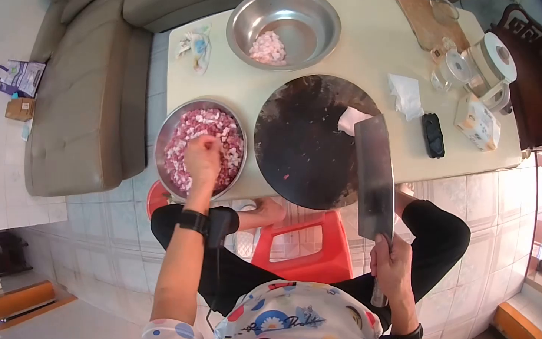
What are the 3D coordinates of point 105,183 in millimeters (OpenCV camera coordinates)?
(-696, 52, 784)

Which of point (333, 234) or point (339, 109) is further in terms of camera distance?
point (333, 234)

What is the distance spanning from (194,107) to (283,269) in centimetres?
48.9

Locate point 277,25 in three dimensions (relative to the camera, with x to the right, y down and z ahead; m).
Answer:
(0.029, -0.416, 0.567)

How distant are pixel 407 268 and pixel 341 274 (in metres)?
0.240

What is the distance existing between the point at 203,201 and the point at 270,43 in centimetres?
43.8

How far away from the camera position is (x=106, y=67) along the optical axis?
0.780 meters

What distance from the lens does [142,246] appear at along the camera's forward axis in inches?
44.88

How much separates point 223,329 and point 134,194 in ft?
3.504

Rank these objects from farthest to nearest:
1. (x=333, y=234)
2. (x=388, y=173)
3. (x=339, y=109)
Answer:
1. (x=333, y=234)
2. (x=339, y=109)
3. (x=388, y=173)

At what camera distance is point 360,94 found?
0.493 metres

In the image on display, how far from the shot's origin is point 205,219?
393 mm

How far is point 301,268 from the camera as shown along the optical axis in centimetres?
52.4

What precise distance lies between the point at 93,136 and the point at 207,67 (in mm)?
609

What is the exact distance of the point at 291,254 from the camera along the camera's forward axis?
101.3cm

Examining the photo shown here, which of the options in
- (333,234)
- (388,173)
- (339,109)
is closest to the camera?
(388,173)

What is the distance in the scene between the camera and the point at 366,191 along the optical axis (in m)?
0.389

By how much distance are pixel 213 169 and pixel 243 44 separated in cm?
35.9

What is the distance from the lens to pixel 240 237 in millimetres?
1032

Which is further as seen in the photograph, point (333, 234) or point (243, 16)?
point (333, 234)

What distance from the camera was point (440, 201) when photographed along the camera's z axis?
2.970 ft

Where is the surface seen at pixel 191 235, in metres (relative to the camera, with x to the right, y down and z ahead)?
(-0.134, 0.113, 0.362)
